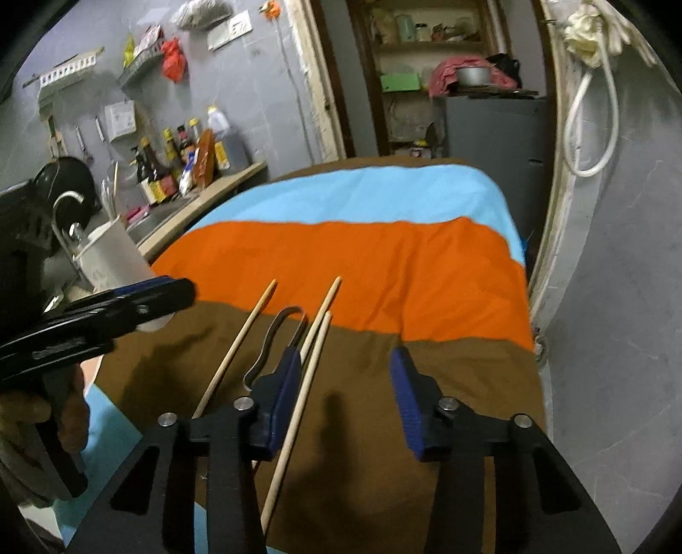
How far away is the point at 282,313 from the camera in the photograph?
217mm

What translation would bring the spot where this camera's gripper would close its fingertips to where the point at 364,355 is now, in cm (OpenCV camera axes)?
(1.4, 1.1, 4.7)

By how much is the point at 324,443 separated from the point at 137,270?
9.93 inches

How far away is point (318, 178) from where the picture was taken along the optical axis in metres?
0.427

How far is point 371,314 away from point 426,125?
185.9 centimetres

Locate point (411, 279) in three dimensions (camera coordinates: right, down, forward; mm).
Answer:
(61, -7, 226)

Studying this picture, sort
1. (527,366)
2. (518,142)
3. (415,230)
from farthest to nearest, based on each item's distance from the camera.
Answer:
1. (518,142)
2. (415,230)
3. (527,366)

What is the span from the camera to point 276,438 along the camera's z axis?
67 millimetres

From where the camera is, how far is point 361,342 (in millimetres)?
186

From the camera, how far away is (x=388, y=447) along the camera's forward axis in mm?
125

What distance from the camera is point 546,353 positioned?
31.46 inches

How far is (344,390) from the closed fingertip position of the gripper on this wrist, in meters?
0.041

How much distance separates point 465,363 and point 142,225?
1.020 metres

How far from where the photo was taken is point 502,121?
2.363 feet

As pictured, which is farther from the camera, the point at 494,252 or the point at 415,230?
the point at 415,230

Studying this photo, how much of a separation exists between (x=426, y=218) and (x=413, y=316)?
0.142 m

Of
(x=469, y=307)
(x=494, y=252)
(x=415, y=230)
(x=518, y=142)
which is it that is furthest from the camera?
(x=518, y=142)

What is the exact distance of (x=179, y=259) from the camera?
1.131 ft

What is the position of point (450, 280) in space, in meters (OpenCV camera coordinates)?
(0.094, -0.006, 0.216)

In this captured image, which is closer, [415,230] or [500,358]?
[500,358]

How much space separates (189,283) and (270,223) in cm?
22.8

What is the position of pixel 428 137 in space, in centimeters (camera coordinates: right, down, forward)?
(54.0, -94.0, 139.2)

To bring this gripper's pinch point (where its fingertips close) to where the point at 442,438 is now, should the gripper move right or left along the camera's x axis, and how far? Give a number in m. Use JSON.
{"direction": "right", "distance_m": 0.028}

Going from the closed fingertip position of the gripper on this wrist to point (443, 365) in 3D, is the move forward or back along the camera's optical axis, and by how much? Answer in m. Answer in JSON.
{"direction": "forward", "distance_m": 0.029}

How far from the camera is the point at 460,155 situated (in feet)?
2.881

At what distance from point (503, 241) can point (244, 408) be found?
0.293m

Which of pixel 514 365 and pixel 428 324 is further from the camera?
pixel 428 324
